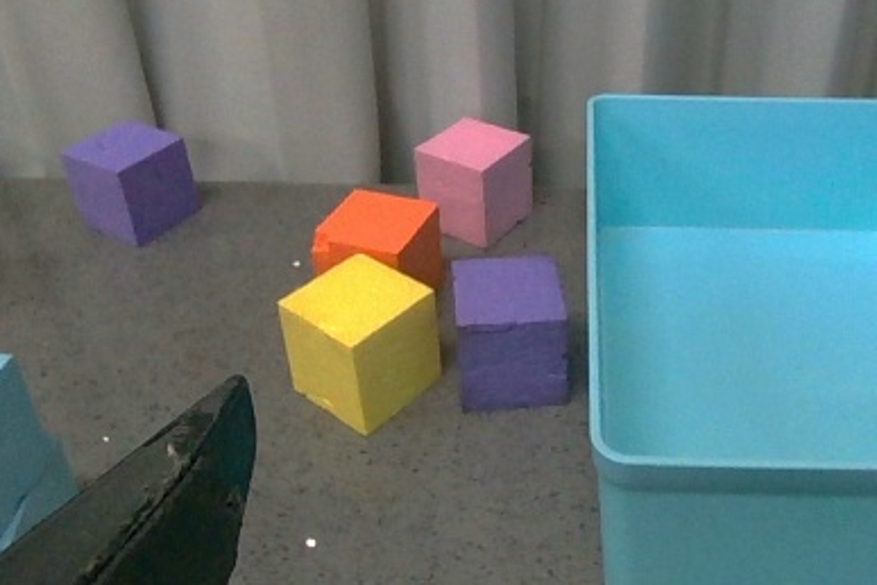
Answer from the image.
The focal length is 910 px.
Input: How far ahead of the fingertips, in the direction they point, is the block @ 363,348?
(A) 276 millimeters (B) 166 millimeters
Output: A
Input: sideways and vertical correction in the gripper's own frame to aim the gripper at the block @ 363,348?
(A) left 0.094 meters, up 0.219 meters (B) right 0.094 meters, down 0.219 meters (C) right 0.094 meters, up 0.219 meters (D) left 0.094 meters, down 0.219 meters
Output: D
